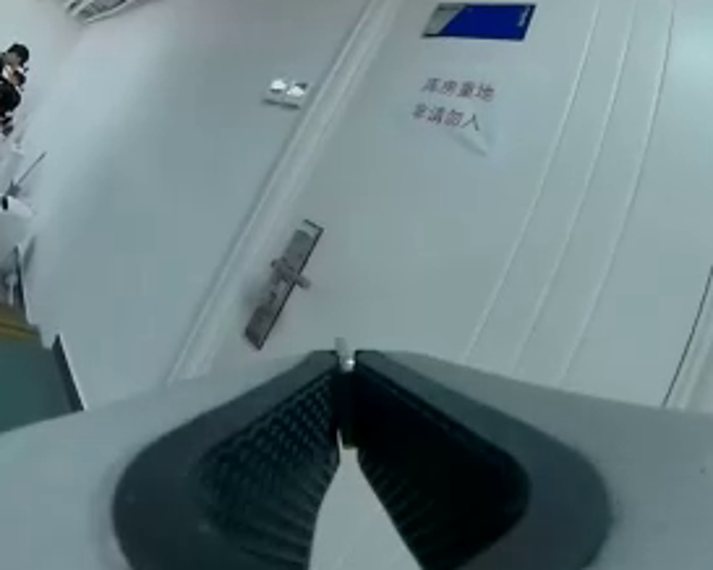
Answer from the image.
Need the farther of the lock plate at 285,283 and pixel 66,398 from the camera.
Pixel 66,398.
Checking: how far is the lock plate at 285,283 from pixel 421,40?
~73.2 cm.
What's the camera's distance to pixel 682,40?
~55.3 cm.
distance from camera to pixel 622,3?
~62.0 cm.
Judging from the image, how far is pixel 659,77 from pixel 682,40?
~10.5 cm.
what depth is pixel 66,40 at
~384.3 cm.
Pixel 421,40 or pixel 147,270: which one is nearer the camera?
Pixel 421,40.
What depth does the camera see pixel 659,77 at?
~58.1 cm.
